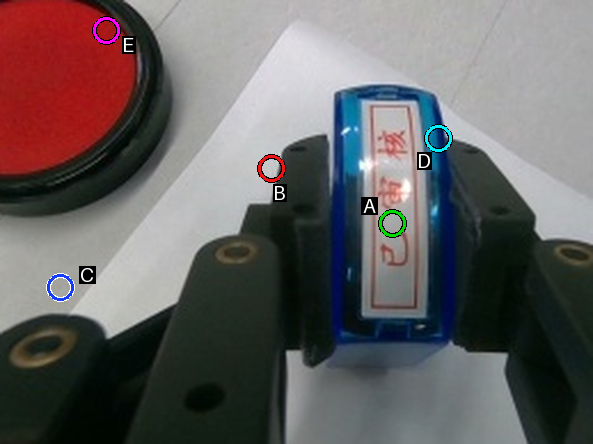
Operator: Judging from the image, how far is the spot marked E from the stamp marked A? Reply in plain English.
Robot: 102 mm or so.
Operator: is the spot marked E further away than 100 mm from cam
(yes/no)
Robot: yes
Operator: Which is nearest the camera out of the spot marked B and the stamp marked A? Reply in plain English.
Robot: The stamp marked A is closer.
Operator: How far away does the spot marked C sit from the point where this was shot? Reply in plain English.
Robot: The spot marked C sits about 131 mm away.
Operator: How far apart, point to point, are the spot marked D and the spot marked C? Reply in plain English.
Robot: 100 mm
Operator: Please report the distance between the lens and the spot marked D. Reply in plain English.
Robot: Around 95 mm.
